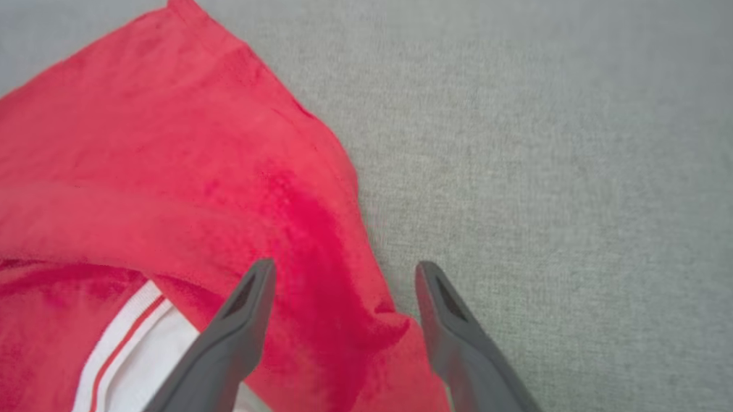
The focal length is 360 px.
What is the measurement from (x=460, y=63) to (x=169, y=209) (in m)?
0.190

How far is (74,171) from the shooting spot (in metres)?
0.197

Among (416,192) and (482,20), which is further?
(482,20)

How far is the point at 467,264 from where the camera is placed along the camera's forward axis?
167 mm

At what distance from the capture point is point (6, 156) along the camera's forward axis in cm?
20.5

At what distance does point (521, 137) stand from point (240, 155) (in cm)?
15.4

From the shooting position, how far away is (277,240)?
0.168 meters

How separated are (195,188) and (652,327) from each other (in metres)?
0.223

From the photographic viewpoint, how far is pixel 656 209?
0.587 ft

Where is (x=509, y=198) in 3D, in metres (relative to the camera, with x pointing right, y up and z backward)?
(0.070, 0.004, -0.181)

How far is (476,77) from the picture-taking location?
0.724 feet

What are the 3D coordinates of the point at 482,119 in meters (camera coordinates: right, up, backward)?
(0.065, 0.048, -0.205)

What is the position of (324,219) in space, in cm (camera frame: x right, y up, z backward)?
(-2.0, -0.6, -17.0)

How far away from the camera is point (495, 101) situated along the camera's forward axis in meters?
0.211

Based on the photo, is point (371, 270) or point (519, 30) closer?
point (371, 270)

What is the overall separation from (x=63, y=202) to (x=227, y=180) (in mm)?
90

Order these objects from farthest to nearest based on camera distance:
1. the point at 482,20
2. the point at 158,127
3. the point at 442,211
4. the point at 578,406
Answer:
the point at 482,20 → the point at 158,127 → the point at 442,211 → the point at 578,406

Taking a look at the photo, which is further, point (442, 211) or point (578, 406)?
point (442, 211)

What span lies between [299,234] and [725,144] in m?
0.235

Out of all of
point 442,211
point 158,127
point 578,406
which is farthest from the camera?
point 158,127

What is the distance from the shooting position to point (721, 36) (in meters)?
0.248

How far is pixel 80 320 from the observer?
6.17 inches

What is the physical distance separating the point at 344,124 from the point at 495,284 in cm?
11.5
